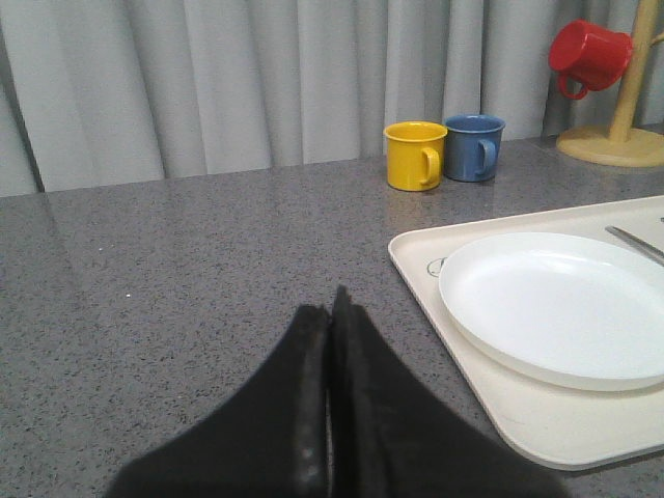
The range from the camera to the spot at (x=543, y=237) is 482 mm.
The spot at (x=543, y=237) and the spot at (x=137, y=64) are 518 mm apart.
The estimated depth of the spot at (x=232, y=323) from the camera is 413 mm.
